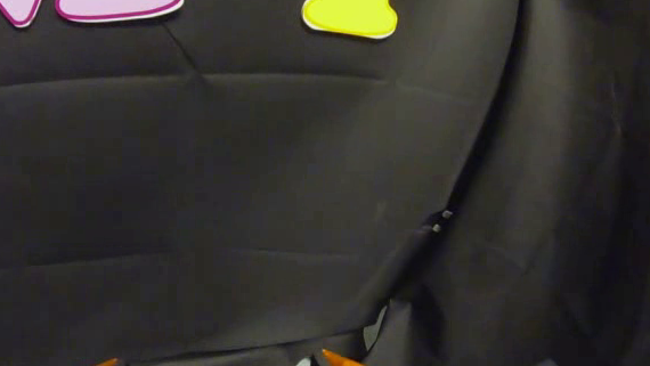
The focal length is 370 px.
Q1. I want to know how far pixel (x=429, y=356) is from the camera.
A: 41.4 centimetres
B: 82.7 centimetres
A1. B

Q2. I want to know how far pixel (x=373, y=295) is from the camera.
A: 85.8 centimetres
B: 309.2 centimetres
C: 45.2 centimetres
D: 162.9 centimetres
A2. A

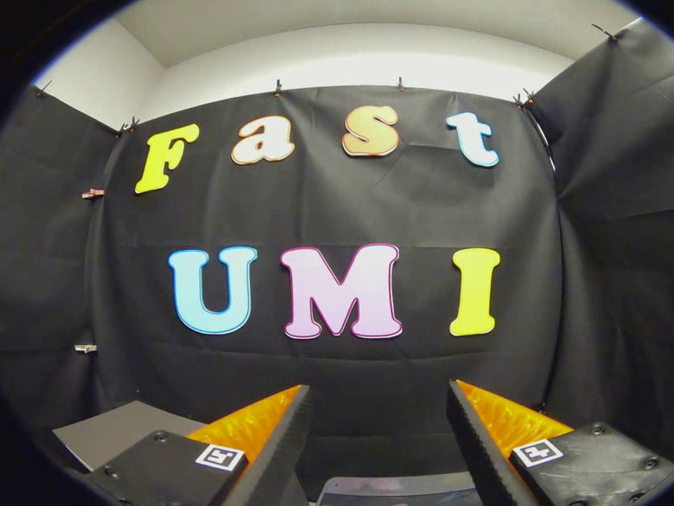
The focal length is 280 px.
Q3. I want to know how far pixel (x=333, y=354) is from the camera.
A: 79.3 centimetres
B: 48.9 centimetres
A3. A

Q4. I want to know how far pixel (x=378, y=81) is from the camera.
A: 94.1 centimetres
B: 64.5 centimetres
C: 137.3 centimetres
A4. A

